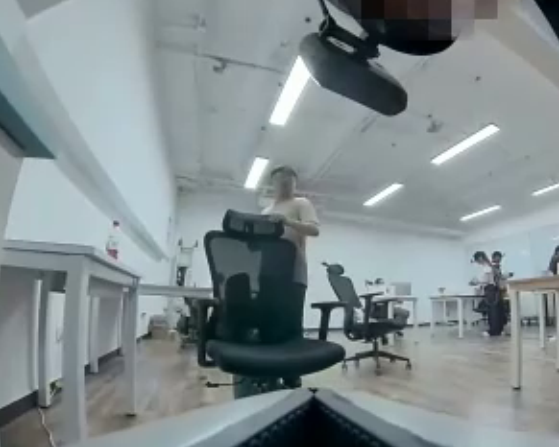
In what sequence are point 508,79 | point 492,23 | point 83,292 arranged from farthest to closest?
point 508,79 > point 492,23 > point 83,292

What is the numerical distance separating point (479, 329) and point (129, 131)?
596.7cm

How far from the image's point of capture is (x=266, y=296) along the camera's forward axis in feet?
4.80

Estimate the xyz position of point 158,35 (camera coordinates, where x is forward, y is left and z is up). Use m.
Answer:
(2.696, 1.285, 1.958)

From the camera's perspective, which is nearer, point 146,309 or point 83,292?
point 83,292

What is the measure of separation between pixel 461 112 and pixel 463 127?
374mm

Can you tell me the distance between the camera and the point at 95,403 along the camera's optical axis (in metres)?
1.38

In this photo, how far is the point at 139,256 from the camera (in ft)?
12.75

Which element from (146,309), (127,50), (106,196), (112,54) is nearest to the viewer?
(112,54)

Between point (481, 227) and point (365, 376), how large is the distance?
481.1 centimetres

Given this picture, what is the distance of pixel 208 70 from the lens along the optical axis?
3270mm

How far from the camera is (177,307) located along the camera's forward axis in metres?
5.19

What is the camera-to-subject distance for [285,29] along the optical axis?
9.096 ft

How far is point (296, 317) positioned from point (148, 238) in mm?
3005

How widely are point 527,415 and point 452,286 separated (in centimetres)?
463.7

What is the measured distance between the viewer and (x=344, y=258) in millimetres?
5309

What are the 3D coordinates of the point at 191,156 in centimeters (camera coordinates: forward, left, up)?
(516.5, 159.9, 121.8)

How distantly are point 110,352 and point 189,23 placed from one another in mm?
3404

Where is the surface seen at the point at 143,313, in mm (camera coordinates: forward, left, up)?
(4433, 2248, -1437)

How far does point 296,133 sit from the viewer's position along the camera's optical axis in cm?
450.2

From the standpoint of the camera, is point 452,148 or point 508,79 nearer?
point 508,79

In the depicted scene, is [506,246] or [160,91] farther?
[506,246]

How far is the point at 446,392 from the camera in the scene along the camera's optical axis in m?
1.53
